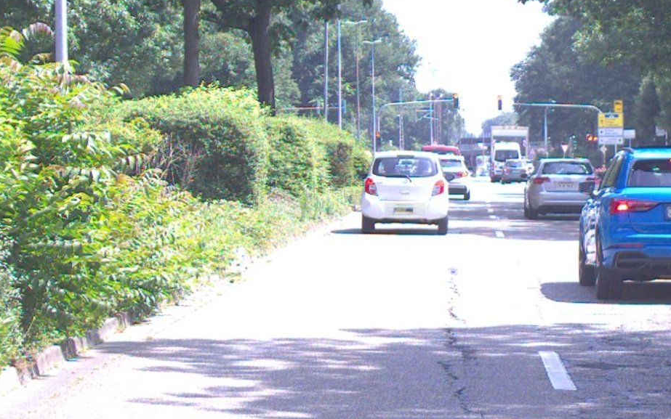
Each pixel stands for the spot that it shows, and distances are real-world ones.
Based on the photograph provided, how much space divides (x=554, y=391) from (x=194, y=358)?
322 centimetres

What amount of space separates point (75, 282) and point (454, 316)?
7.17m

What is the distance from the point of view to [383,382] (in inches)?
654

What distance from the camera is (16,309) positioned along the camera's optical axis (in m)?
15.4

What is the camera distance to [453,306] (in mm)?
24476

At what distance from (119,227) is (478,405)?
4.07 metres

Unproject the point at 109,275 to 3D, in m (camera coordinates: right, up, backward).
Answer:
(-1.67, -0.48, -18.36)

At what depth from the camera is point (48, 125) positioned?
57.2 feet

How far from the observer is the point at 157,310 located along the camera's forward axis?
2149cm

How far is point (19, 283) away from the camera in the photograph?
15811 millimetres

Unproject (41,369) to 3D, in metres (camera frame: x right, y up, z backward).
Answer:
(-1.86, -1.01, -15.83)

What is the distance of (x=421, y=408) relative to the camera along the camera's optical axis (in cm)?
1498

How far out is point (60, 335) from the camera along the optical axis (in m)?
16.5

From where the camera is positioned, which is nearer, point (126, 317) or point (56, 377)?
point (56, 377)

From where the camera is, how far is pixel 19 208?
16.0m

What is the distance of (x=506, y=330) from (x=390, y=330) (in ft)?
3.22

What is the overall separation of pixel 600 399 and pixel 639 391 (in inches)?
20.1

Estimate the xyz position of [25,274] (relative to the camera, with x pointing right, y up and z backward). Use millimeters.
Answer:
(-1976, -413, -15846)

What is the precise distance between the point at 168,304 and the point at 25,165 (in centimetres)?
606
